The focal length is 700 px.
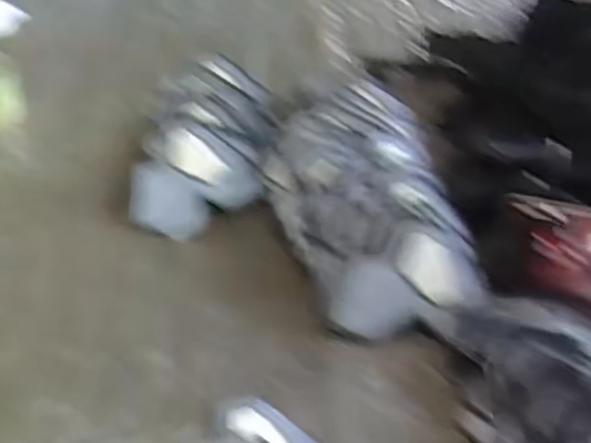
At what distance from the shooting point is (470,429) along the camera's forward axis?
0.558 metres

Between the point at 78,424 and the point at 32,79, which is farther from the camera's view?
the point at 32,79

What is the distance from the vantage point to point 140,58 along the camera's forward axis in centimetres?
91.2

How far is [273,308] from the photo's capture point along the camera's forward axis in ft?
2.041

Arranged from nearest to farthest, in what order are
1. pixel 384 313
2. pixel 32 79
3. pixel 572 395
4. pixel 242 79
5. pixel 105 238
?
pixel 572 395 → pixel 384 313 → pixel 105 238 → pixel 242 79 → pixel 32 79

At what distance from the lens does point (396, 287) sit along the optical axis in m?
0.612

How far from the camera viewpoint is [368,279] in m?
0.605

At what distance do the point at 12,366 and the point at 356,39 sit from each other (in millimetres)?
630

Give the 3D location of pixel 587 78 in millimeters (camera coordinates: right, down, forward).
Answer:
(319, -162, 812)

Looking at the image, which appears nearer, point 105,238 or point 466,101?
point 105,238

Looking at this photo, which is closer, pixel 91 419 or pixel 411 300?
pixel 91 419

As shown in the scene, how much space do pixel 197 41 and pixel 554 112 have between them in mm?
461

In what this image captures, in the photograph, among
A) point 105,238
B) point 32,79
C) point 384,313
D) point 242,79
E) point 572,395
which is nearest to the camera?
point 572,395

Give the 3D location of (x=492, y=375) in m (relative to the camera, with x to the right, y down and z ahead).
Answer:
(0.143, 0.112, 0.561)

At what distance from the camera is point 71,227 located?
0.673 meters

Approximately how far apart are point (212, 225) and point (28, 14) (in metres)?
0.553

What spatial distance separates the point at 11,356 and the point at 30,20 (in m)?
0.616

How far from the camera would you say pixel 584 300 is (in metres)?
0.633

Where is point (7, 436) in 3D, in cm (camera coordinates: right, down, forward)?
(-21.6, 16.1, 52.1)

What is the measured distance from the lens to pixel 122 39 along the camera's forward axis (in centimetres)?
96.7

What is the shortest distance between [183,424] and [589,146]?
1.783 ft

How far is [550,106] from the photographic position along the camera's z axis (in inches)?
33.89

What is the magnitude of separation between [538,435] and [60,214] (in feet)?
1.483
